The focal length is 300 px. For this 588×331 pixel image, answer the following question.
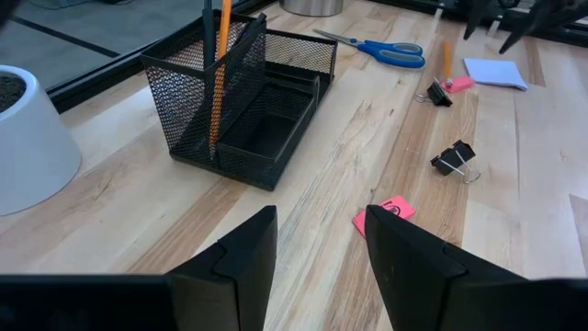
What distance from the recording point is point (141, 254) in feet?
0.69

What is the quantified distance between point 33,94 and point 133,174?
89 millimetres

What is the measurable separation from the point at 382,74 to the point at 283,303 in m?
0.34

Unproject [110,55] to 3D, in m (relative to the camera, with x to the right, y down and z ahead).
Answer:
(-1.321, -0.807, 2.099)

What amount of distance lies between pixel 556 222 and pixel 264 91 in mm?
292

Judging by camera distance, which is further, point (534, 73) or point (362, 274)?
point (534, 73)

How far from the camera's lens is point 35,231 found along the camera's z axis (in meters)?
0.22

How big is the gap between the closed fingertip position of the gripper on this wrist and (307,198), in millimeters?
145

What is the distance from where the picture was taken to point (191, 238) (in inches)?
8.68

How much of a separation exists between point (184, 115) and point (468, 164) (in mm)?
272

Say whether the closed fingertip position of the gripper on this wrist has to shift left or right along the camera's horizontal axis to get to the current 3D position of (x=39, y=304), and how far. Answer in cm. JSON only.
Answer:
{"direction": "left", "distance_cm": 4.1}

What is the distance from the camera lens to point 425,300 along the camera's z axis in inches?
2.57

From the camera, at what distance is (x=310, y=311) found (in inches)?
7.49

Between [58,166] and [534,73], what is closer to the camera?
[58,166]

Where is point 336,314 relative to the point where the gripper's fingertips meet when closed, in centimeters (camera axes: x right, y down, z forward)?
(1.6, 7.4, 8.0)

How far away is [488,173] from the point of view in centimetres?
29.1

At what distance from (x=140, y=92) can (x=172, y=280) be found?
0.37 m

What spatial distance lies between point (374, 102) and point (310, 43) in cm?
10.7

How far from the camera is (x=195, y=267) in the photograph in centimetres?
6.3

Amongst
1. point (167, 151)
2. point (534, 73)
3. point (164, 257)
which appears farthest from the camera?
point (534, 73)

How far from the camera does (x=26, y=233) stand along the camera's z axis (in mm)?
214

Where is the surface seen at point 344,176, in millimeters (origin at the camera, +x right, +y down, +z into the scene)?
(45, 7, 276)

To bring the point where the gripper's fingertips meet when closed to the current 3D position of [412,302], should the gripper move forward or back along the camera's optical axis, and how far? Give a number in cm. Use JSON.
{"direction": "back", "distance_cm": 3.8}

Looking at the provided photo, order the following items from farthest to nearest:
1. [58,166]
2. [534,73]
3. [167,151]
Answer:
[534,73] > [167,151] > [58,166]

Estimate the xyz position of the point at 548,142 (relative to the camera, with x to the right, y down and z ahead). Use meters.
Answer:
(0.286, -0.030, 0.333)

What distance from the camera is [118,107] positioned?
32.6 cm

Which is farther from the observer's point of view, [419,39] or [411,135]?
[419,39]
